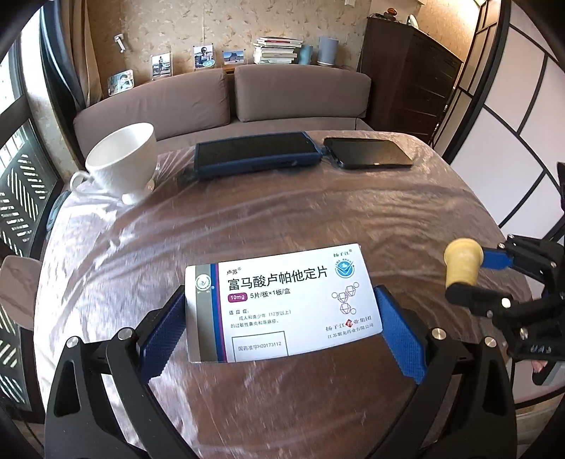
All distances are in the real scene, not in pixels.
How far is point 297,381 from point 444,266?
190 millimetres

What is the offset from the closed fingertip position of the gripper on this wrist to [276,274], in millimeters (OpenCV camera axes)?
(-1, -14, -29)

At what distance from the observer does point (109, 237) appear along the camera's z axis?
16.8 centimetres

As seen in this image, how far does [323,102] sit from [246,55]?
58.3 cm

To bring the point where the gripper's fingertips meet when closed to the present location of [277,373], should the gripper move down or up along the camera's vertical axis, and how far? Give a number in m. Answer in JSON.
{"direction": "down", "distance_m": 0.061}

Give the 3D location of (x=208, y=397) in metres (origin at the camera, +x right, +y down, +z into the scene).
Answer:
(-0.047, 0.111, 0.107)

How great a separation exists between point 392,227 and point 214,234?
0.588 ft

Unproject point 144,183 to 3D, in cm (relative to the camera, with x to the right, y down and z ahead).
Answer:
(-14.1, -5.0, 19.0)

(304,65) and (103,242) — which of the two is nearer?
(103,242)

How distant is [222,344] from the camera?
84 millimetres

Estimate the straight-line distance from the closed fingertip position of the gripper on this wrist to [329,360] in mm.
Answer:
67

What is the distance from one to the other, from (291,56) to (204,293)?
57.31 inches

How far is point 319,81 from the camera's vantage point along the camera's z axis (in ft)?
3.459

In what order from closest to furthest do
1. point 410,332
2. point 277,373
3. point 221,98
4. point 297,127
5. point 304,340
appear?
1. point 410,332
2. point 304,340
3. point 277,373
4. point 221,98
5. point 297,127

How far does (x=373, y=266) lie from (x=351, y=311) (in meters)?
0.100

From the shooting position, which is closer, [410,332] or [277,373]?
[410,332]

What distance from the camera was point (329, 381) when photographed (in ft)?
0.398

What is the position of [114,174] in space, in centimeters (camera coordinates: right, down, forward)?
(-14.2, -5.0, 14.2)

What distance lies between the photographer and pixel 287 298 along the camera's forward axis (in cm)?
9.5

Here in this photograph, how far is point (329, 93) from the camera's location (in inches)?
44.22

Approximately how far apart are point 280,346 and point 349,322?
3.3 cm

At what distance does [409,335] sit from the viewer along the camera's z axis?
0.066m

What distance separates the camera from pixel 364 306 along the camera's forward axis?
0.093 meters

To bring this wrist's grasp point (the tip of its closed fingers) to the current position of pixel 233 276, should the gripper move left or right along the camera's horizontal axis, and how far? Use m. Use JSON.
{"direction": "left", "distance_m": 0.022}

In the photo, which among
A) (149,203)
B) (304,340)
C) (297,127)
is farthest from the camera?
(297,127)

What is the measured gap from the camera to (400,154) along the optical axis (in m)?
0.288

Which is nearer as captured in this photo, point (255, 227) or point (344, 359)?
point (344, 359)
